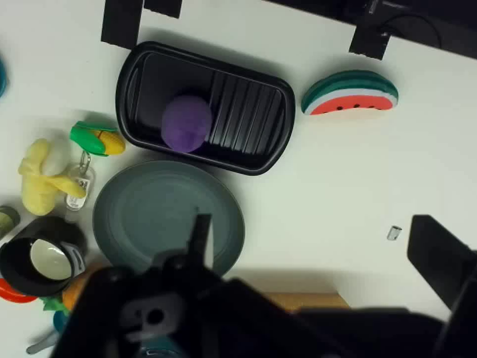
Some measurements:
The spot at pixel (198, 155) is 3 cm above the table.
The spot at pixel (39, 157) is 6 cm above the table.
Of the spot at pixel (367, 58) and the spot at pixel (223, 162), the spot at pixel (367, 58) is lower.
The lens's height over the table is 54 cm.
